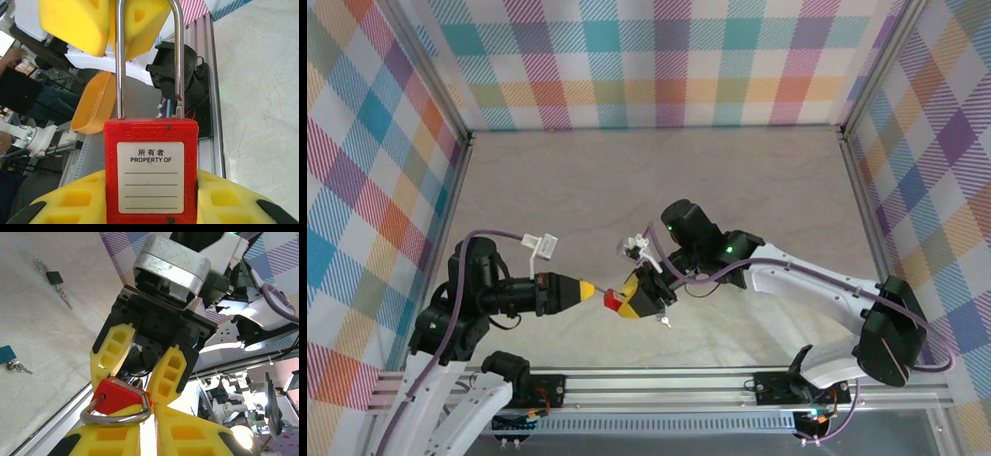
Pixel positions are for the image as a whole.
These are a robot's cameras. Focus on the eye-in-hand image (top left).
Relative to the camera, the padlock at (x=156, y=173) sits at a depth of 7 cm.
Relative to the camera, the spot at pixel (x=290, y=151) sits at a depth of 26 cm.
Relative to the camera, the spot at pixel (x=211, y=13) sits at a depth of 56 cm.
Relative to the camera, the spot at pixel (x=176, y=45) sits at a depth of 8 cm.
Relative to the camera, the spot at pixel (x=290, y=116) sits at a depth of 28 cm.
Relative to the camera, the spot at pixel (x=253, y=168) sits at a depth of 28 cm.
